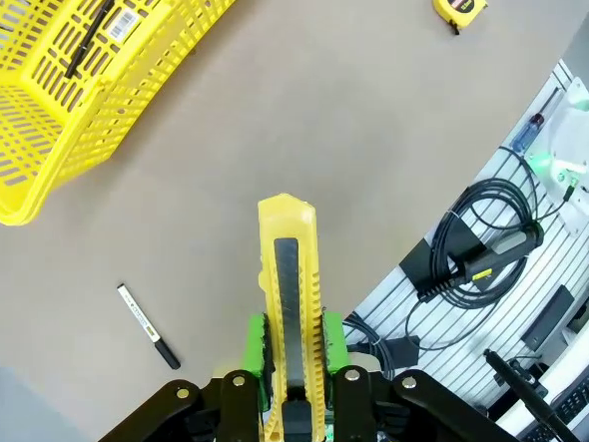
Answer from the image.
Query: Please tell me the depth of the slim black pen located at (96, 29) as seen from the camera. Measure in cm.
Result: Approx. 34.7 cm
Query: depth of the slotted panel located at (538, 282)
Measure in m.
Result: Approx. 0.617 m
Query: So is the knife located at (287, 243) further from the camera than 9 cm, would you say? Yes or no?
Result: Yes
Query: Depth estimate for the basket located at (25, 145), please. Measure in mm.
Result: Approx. 286 mm
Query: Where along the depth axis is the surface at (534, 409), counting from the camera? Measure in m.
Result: Approx. 0.390 m
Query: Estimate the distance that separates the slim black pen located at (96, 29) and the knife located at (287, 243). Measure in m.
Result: Approx. 0.400 m
